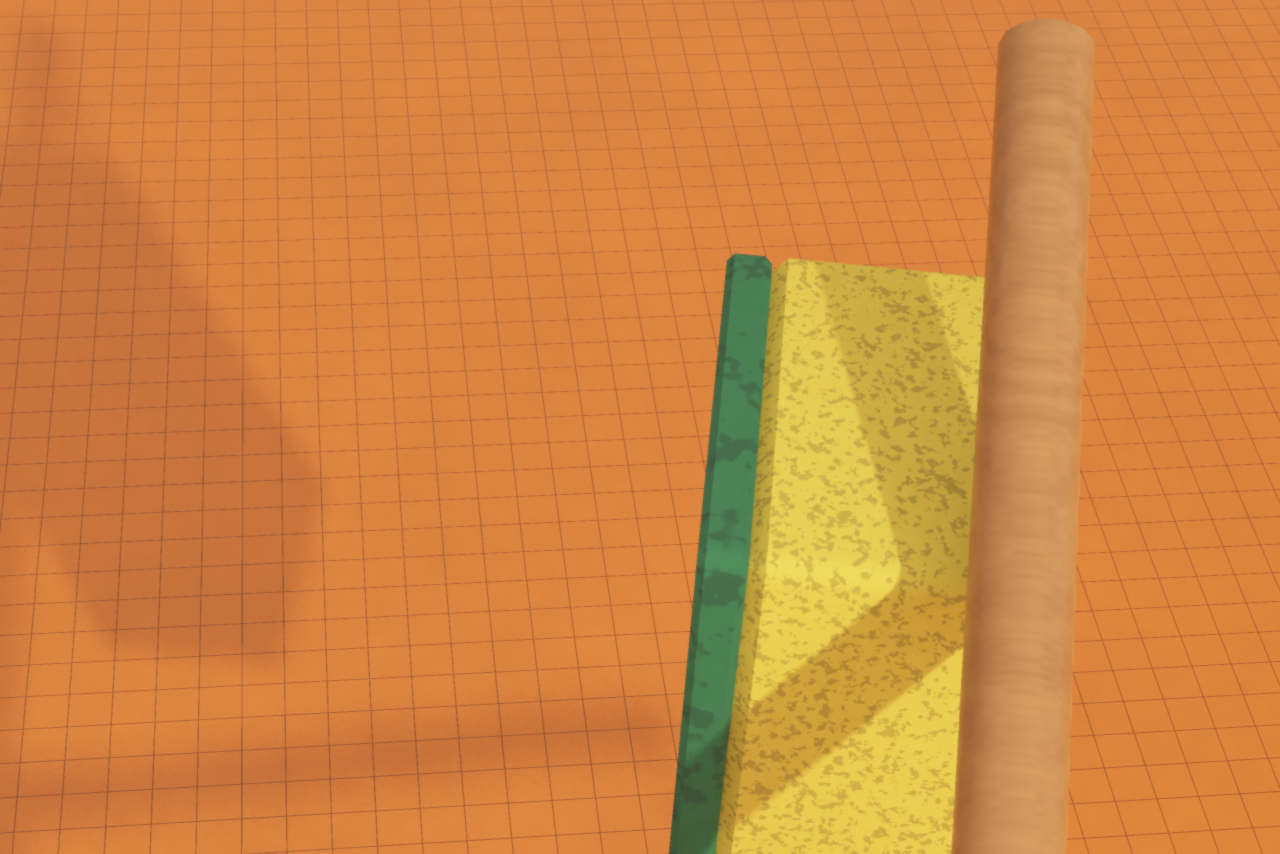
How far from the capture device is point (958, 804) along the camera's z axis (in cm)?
25.7

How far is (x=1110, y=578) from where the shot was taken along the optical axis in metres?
0.633

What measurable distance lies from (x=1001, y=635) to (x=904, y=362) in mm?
54

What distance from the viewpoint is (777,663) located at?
29.0cm

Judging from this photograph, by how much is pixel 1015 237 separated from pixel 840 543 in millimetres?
41

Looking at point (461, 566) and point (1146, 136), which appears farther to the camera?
point (1146, 136)

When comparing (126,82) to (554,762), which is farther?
(126,82)

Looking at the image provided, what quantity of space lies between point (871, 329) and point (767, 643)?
47 mm

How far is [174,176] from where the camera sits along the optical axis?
2.422ft

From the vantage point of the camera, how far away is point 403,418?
664mm

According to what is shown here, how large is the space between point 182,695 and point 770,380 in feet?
1.040

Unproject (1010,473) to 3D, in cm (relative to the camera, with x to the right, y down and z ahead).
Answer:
(4.1, 0.5, 27.1)

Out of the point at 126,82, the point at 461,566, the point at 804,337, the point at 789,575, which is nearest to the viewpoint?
the point at 789,575

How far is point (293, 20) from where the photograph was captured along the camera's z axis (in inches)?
31.64

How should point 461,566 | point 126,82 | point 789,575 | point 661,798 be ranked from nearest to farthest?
1. point 789,575
2. point 661,798
3. point 461,566
4. point 126,82

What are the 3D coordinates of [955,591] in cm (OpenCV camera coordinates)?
(3.6, 1.9, 28.0)

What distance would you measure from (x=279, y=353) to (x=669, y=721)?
0.168 m

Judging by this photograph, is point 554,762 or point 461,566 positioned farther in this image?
point 461,566

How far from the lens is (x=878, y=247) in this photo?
0.730m

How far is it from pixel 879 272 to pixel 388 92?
1.566 ft

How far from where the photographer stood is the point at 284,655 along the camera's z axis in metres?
0.598

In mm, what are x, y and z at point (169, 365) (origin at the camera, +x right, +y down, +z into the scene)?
(-129, -17, 675)

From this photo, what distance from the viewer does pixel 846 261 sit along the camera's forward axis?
2.377 feet
